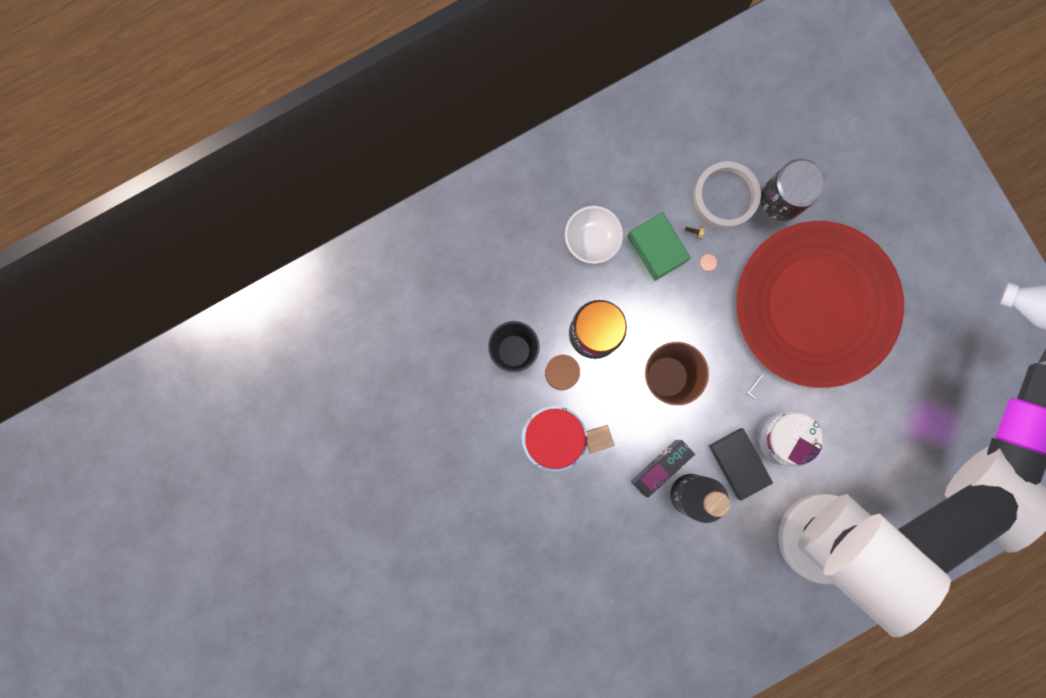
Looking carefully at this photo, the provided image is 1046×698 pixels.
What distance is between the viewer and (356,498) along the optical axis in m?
1.726

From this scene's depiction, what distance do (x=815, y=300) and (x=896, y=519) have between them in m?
0.334

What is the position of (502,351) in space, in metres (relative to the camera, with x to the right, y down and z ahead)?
(-0.030, 0.004, 1.738)

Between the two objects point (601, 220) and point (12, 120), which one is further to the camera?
point (12, 120)

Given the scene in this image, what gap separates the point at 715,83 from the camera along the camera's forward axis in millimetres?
1770

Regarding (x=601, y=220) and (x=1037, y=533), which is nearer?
(x=1037, y=533)

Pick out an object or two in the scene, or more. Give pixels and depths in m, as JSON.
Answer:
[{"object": "can", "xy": [793, 190], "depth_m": 1.636}, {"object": "box", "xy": [663, 467], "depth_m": 1.660}]

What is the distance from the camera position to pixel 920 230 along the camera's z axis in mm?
1757

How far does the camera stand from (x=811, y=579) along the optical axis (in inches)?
66.54

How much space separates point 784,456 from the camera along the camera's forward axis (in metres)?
1.639

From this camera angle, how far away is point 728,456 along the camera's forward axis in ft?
5.597

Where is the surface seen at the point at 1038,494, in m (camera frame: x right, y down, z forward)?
(0.650, 0.184, 1.524)

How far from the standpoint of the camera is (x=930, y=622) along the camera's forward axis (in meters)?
2.553

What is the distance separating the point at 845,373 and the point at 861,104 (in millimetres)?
397

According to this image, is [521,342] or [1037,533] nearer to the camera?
[1037,533]

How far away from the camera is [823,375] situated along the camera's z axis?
1728mm

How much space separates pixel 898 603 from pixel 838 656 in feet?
4.214

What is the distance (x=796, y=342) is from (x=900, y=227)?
229 mm
